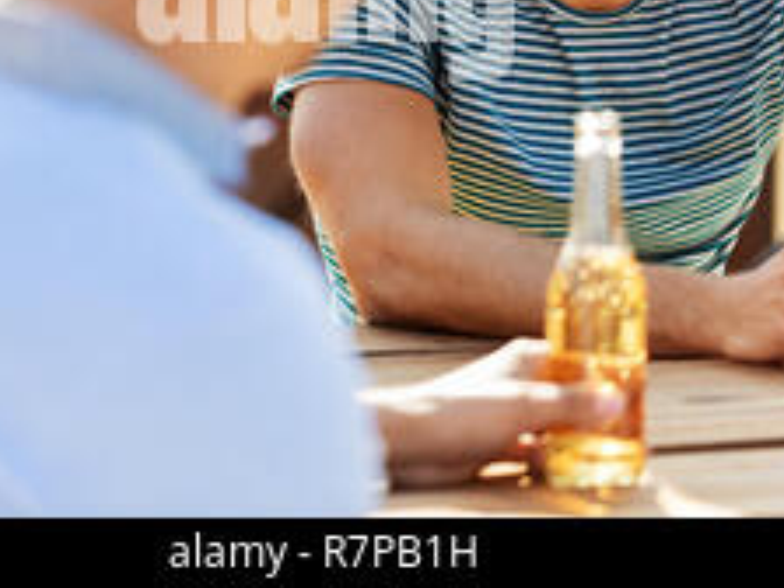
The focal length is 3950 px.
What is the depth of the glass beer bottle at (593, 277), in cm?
330.1
